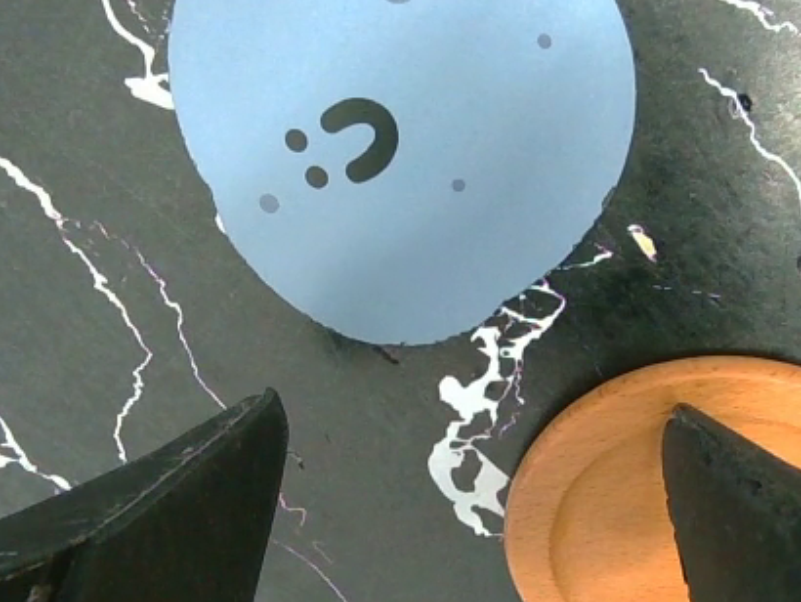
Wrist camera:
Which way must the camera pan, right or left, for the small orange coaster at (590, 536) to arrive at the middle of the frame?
Right
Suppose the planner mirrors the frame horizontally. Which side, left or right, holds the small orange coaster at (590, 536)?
Left
